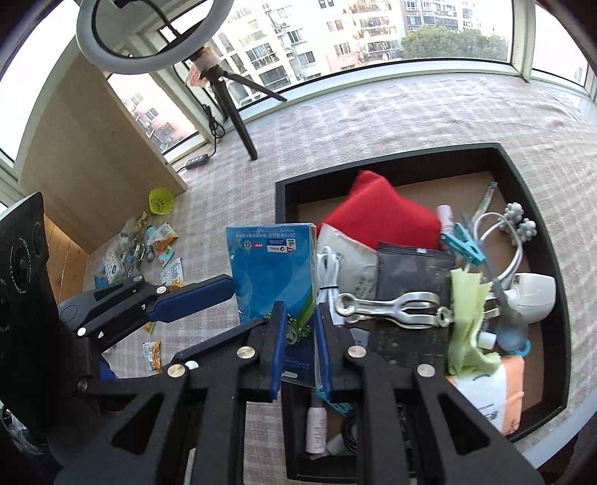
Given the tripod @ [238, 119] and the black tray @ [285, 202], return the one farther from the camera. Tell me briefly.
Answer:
the tripod
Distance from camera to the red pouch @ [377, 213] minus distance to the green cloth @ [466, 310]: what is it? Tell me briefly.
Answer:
Estimated 7.0 centimetres.
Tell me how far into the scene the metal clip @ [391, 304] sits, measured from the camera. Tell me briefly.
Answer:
About 16.2 centimetres from the camera.
